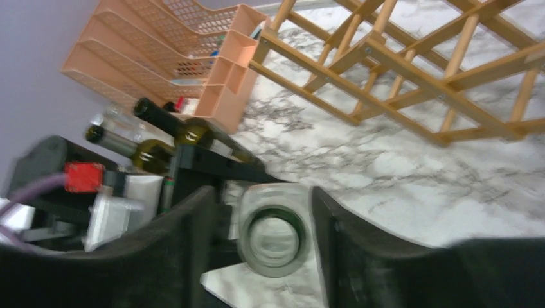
**For this image, determine the depth of the spot at (497, 182). Use centimetres. Return JSON.**
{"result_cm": 39.6}

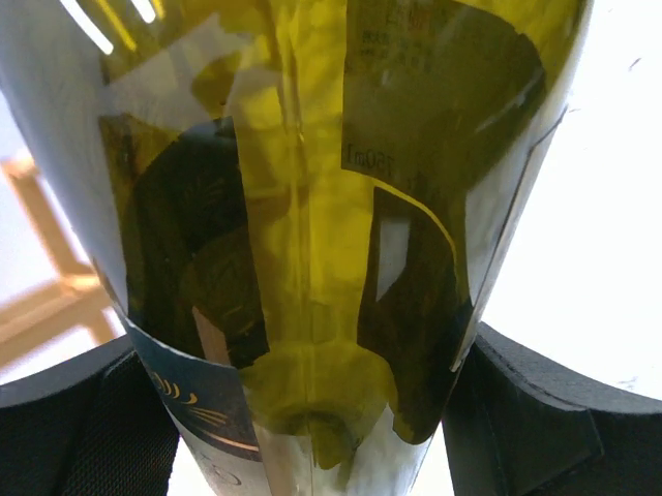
**For this image, determine the depth of the spot at (440, 377). Use centimetres. Return JSON.**
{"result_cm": 9.0}

